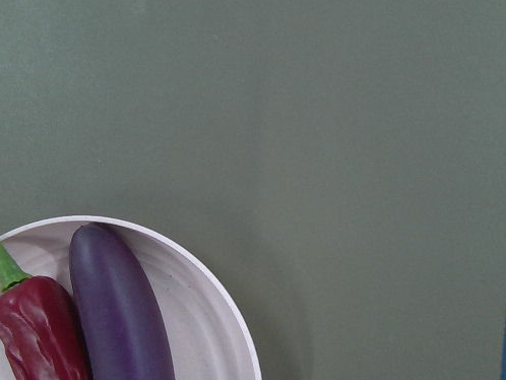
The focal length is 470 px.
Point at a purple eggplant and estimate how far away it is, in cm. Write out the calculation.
Pixel: (122, 323)
Endpoints: (90, 360), (169, 348)
Size in pixels = sqrt((169 - 90)**2 + (360 - 348)**2) = 80 px
Actual size ~ 3.9 cm
Distance = focal length * actual size / size in pixels = 470 * 3.9 / 80 = 22.9 cm
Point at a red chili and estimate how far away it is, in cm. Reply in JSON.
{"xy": [34, 318], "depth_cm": 23.6}
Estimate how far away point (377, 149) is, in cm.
26.9
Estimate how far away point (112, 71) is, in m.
0.288
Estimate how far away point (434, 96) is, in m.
0.268
